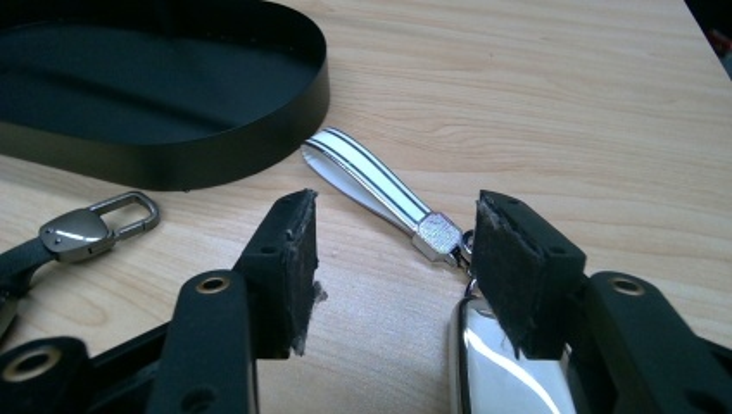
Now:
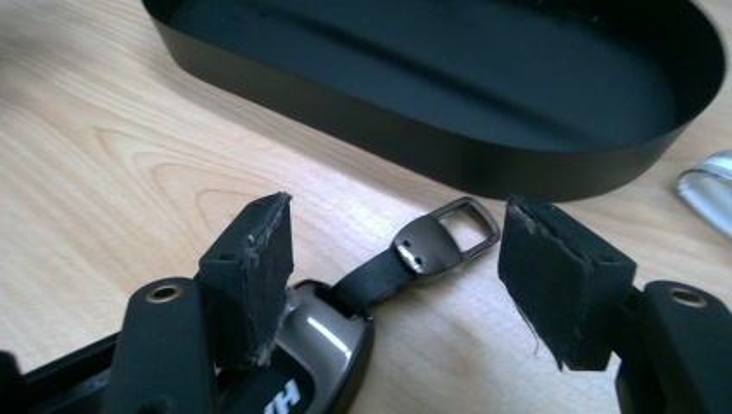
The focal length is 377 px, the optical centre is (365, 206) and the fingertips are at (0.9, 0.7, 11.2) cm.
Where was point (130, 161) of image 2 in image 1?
out of view
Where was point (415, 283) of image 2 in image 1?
[66, 261]
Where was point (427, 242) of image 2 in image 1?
[74, 228]
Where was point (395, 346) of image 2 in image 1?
[44, 314]
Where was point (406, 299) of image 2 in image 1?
[62, 276]
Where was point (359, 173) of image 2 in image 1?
[59, 190]
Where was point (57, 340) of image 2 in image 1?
out of view
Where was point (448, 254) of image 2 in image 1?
[94, 234]
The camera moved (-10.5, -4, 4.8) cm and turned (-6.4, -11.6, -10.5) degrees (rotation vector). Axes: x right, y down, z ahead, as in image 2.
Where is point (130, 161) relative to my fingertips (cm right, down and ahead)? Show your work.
Match in image 1: out of view, so can't triangulate
Estimated depth ≈ 17.3 cm
Right of the camera = (x - centre x) × depth / focal length = (130 - 365) × 17.3 / 377 = -10.8 cm
Down from the camera = (y - centre y) × depth / focal length = (161 - 206) × 17.3 / 377 = -2.1 cm
Offset = (right, down, depth) - fingertips = (-10.8, -2.1, 17.3) - (0.9, 0.7, 11.2) = (-11.7, -2.8, 6.1) cm
Between the fingers? no
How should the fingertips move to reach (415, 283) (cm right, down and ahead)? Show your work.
Match in image 1: (66, 261)
Lens distortion: small
Corrected for the turn = (66, 261) rotated by (6.4, 11.6, 10.5) degrees = (174, 173)
Shift in x = 174 - 415 = -241 px
Pixels from centre = 174 - 365 = -191 px
Depth = (focal length × move right - pixels from centre × move ahead) / shift = (377 × (-10.5) - (-191) × 4.8) / (-241) = (-3958.5 - (-916.8)) / (-241) = -3041.7 / (-241) = 12.6 cm
Right of the camera = (x - centre x) × depth / focal length = (415 - 365) × 12.6 / 377 = 1.7 cm
Down from the camera = (y - centre y) × depth / focal length = (283 - 206) × 12.6 / 377 = 2.6 cm
Offset = (right, down, depth) - fingertips = (1.7, 2.6, 12.6) - (0.9, 0.7, 11.2) = (0.8, 1.9, 1.4) cm
Between the fingers? no
